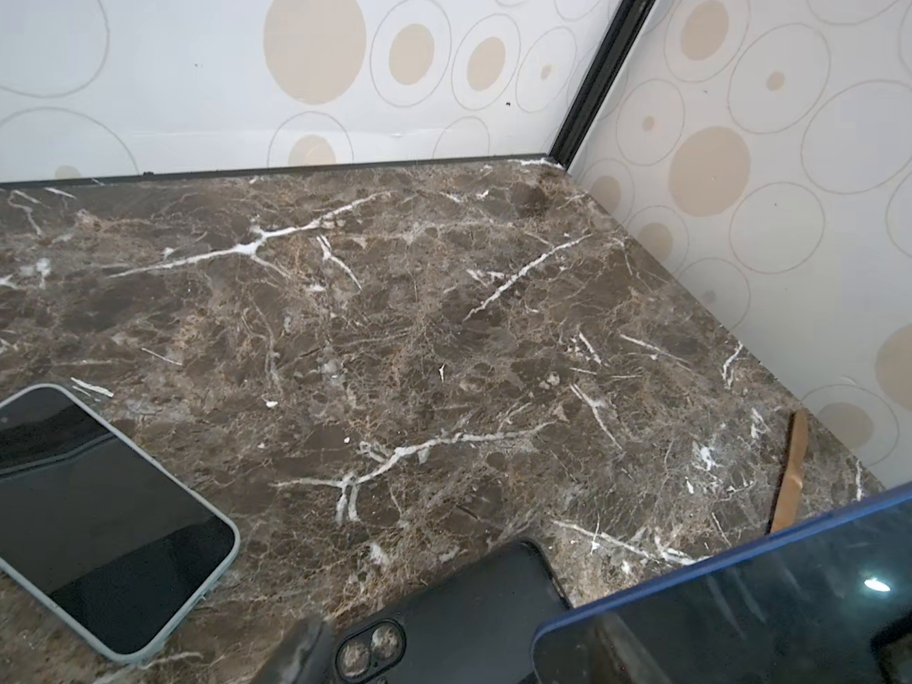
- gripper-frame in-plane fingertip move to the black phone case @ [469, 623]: 1.0 cm right; 16.0 cm down.
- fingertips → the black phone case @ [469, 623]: 20.3 cm.
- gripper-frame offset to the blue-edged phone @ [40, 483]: 21.5 cm left; 6.6 cm down; 13.3 cm forward.
